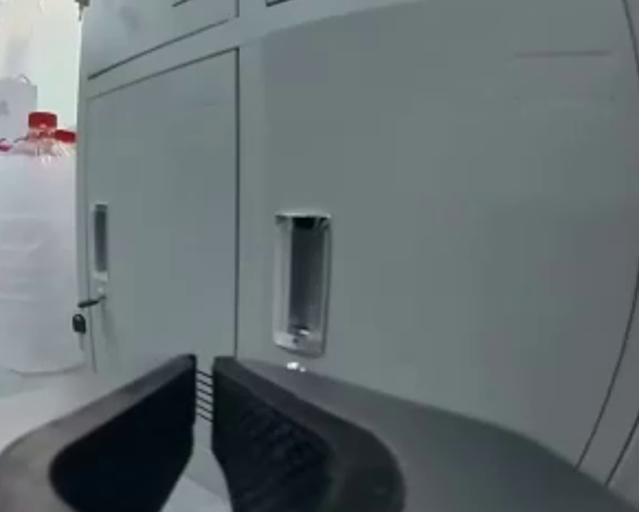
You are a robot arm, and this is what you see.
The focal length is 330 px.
**Camera distance of point x=475, y=225, in mm?**
218

**Where along the depth axis is point x=471, y=176, counting from the camera, in mm?**
213

**Find the distance between point x=385, y=223 and the camera. In mm, please.**
239

**Along the optical axis, what's the offset from point x=451, y=12 to point x=455, y=381, in mm?**
49

**Distance, point x=385, y=223 to point x=471, y=176, in mm?**
63

**Estimate depth: point x=49, y=126. In mm, please.**
452

**What's the camera depth reading for point x=139, y=480, in mm?**
76

